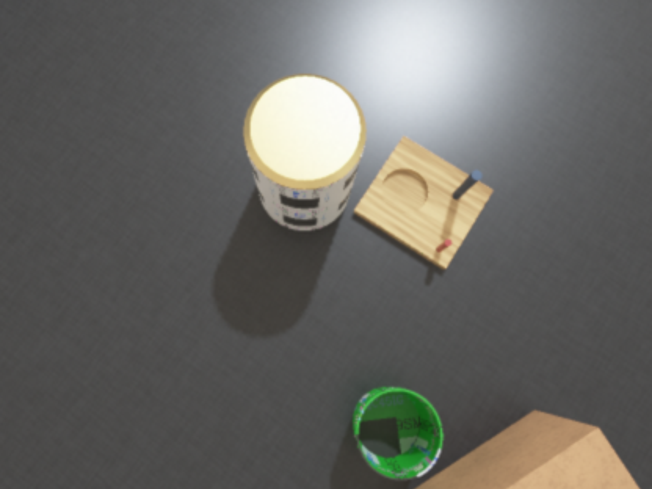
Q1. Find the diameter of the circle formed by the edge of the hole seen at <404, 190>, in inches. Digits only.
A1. 1.3

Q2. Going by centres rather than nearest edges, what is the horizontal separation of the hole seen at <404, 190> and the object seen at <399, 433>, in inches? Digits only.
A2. 6.2

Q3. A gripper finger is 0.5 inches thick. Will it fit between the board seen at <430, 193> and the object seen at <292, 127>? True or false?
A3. False

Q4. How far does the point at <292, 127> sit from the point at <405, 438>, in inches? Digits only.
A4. 8.6

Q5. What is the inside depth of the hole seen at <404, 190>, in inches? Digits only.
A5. 0.2

